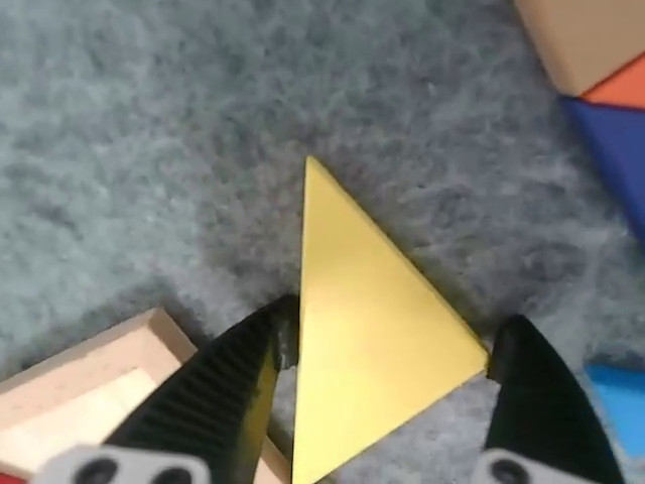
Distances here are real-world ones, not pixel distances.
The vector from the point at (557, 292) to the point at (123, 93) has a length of 0.107 m.
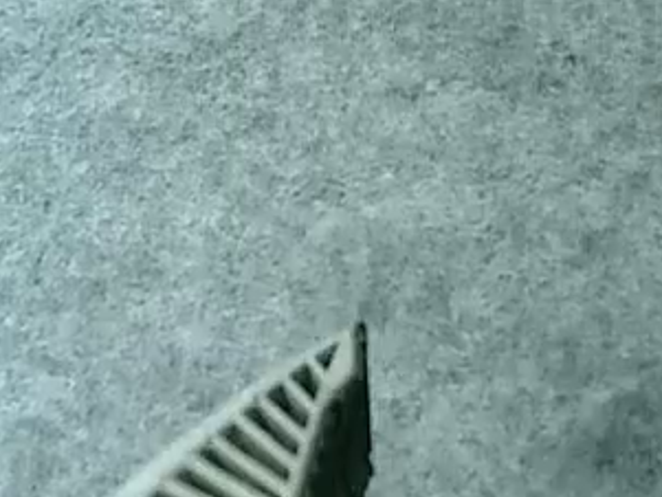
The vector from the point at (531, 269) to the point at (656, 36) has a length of 0.048 m.
